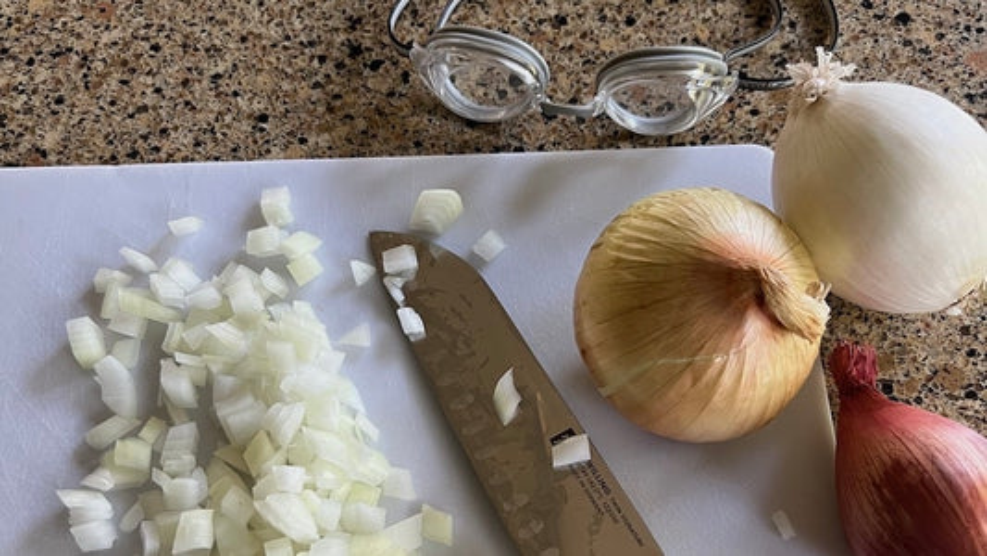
The width of the diced onion piece near (289, 518) is 0.014 meters.
The width of the yellow onion near (699, 314) is 0.087 meters.
The width of the onion neck near (795, 303) is 0.017 meters.
The overall length of the onion neck near (795, 303) works out to 0.028 meters.
Measured from the camera, the diced onion piece near (289, 518) is 0.581 meters away.
